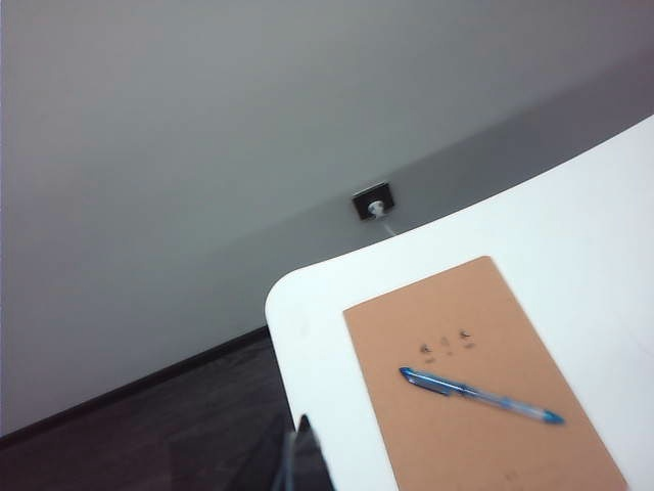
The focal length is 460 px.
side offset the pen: 146 millimeters right
